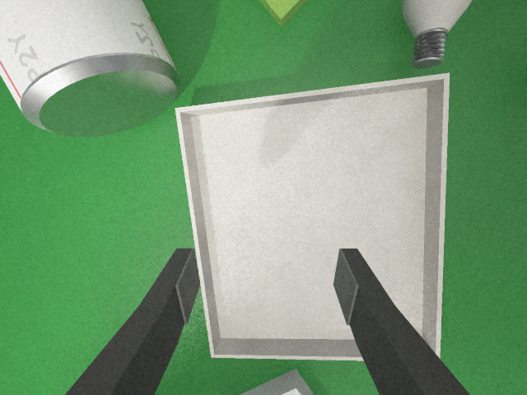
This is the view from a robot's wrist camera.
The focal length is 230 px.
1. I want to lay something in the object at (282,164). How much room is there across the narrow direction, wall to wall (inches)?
5.8 in
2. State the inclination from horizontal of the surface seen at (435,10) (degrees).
40 degrees
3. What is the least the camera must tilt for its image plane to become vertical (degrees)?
78 degrees
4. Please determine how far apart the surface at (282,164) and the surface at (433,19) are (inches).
4.1 in
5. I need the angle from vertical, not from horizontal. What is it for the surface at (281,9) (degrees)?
89 degrees
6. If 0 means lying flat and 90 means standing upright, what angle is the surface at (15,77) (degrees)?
19 degrees
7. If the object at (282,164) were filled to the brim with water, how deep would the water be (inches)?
0.6 in
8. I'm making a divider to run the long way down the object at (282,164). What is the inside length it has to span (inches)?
6.6 in
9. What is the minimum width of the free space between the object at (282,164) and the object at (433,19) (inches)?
0.2 in
